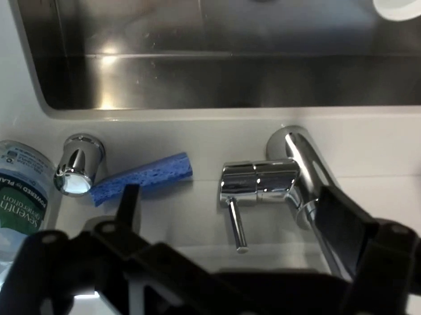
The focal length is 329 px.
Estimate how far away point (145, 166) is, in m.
0.387
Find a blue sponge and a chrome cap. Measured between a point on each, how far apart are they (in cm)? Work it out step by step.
Blue sponge: at (144, 176), depth ≈ 34.2 cm
Chrome cap: at (80, 163), depth ≈ 35.0 cm
Difference across the image ≈ 7.0 cm
Depth difference = 35.0 − 34.2 = 0.8 cm
Total distance = √(difference across the image² + depth difference²) = √(7.0² + 0.8²) = 7.0 cm
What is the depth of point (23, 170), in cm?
35.1
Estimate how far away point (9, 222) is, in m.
0.305
